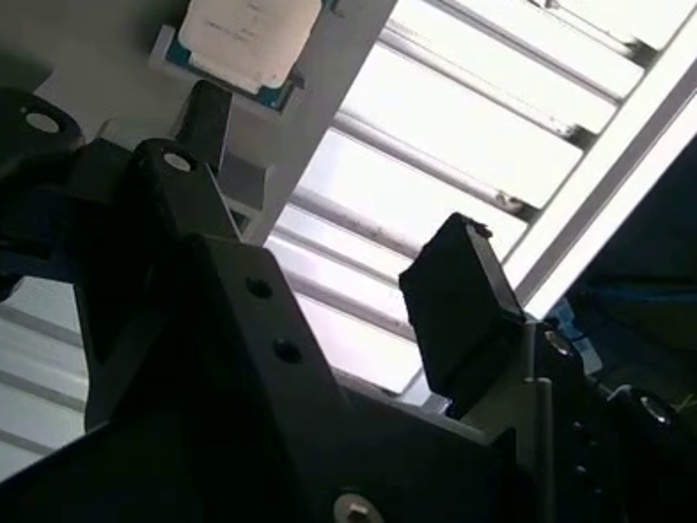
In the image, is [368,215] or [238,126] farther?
[368,215]

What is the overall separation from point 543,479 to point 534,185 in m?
0.242

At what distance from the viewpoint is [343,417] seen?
74mm

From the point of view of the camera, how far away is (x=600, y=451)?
0.096 meters

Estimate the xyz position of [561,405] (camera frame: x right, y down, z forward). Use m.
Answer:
(0.029, 0.020, 0.101)

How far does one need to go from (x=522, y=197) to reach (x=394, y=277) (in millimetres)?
68

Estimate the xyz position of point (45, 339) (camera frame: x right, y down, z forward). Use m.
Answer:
(-0.149, 0.039, 0.336)

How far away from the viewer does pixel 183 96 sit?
271 mm

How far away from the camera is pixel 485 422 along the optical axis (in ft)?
0.362

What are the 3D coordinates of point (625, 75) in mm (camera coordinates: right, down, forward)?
(112, -76, 290)

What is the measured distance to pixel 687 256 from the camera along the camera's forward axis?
1.298 meters

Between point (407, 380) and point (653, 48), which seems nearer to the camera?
point (653, 48)

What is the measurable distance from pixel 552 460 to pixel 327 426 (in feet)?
0.105

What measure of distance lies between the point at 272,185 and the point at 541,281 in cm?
13.5

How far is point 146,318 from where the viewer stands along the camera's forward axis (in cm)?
9.4

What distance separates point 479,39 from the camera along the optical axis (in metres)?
0.277

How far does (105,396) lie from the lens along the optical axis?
9.7 centimetres

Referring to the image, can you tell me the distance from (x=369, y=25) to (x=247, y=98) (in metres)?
0.054

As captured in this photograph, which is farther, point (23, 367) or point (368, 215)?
point (23, 367)

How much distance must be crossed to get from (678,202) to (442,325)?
1240 mm

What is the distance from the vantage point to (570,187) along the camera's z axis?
313mm

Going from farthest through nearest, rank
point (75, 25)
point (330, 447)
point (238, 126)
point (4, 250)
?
point (238, 126) > point (75, 25) > point (4, 250) > point (330, 447)

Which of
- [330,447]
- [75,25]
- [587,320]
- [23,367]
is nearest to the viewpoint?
[330,447]
